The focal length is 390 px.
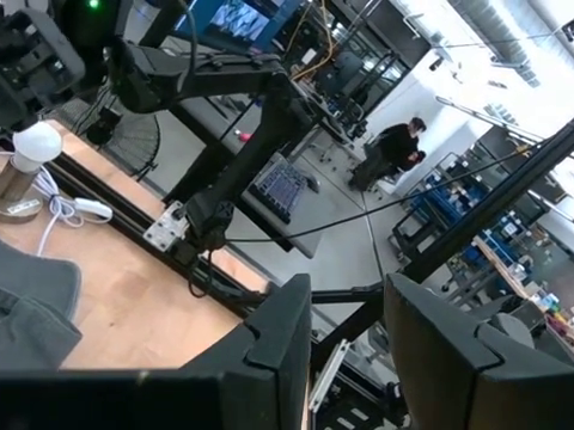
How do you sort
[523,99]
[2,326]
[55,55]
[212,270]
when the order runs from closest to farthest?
[55,55] → [2,326] → [212,270] → [523,99]

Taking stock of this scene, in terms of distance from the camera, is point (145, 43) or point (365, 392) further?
point (145, 43)

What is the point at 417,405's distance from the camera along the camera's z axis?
81 millimetres

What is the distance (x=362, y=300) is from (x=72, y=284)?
509mm

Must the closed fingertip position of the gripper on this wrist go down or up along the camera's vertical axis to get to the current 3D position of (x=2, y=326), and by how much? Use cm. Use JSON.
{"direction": "down", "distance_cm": 11.1}

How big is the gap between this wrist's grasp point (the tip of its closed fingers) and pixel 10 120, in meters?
0.343

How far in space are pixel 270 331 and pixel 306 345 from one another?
0.90 inches

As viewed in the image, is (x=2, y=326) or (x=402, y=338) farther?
(x=2, y=326)

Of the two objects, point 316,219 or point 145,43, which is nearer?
point 145,43

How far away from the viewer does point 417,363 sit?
0.263 ft

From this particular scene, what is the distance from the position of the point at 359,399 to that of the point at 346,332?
0.616 feet

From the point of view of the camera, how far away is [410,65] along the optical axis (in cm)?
506.5

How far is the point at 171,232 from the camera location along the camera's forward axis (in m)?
0.801

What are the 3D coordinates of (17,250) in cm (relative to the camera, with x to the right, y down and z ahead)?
(-37.5, 4.9, 55.9)

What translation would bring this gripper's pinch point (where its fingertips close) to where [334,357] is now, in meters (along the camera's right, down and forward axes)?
(0.082, 0.276, 0.686)

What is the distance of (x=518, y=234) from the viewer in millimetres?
5120

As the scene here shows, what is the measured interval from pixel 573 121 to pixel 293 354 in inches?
29.75

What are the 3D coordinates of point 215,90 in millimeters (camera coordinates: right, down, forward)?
(-94, -166, 523)

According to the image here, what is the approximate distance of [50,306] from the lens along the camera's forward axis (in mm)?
497

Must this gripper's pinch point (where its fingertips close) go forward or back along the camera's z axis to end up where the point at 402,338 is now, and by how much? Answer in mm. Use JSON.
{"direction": "back", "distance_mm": 20}

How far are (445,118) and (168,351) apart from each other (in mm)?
5348

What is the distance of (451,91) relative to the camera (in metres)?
5.134

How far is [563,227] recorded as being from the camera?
493.9 cm

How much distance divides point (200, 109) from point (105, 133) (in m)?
1.010

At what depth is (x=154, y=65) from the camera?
46.3 centimetres

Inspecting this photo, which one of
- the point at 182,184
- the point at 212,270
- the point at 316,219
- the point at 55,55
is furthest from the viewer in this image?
the point at 316,219

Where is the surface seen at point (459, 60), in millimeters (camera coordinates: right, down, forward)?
(2274, -2036, 4958)
